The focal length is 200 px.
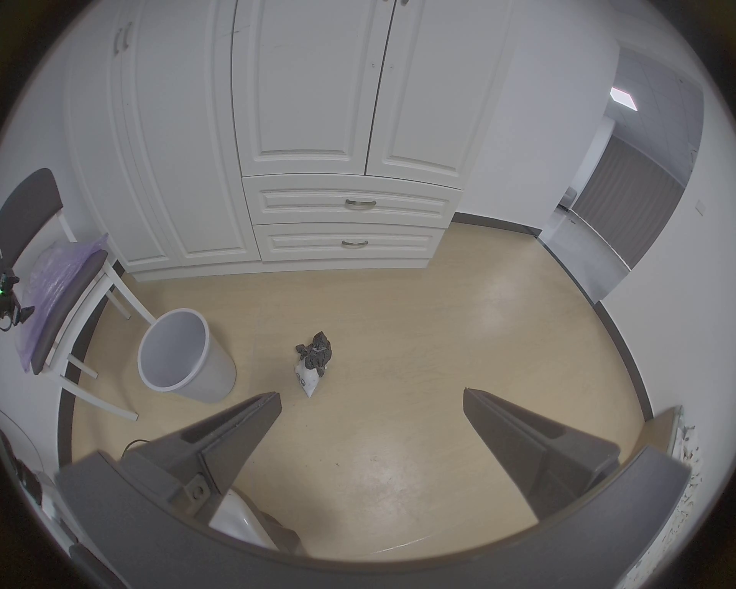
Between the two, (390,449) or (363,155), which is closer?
(390,449)

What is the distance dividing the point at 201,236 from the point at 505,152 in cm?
185.3

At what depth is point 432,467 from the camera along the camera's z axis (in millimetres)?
470

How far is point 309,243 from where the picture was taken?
0.774 meters

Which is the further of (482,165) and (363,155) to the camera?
(482,165)

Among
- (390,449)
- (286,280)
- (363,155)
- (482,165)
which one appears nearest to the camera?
(390,449)

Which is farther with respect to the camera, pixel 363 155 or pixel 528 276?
pixel 528 276

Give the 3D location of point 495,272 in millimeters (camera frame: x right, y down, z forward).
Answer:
(833, -153, 1156)

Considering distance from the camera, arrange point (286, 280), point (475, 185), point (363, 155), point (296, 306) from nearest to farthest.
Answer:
1. point (363, 155)
2. point (296, 306)
3. point (286, 280)
4. point (475, 185)

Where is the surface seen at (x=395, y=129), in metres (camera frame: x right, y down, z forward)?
(0.081, -0.502, 0.491)

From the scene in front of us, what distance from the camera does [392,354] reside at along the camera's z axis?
0.702 meters

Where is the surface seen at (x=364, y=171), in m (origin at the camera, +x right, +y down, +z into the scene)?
(-0.013, -0.407, 0.591)

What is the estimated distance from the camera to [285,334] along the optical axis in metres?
0.685

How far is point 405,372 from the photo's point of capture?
666mm

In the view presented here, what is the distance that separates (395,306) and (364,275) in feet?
0.709

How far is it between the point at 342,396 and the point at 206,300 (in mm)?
701

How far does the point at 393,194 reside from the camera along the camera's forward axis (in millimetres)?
667

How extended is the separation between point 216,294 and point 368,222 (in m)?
0.724

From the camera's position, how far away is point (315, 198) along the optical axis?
626 millimetres

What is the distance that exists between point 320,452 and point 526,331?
3.557ft

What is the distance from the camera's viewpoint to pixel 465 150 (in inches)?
22.06

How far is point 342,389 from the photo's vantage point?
0.599 m

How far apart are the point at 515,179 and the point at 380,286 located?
4.788ft
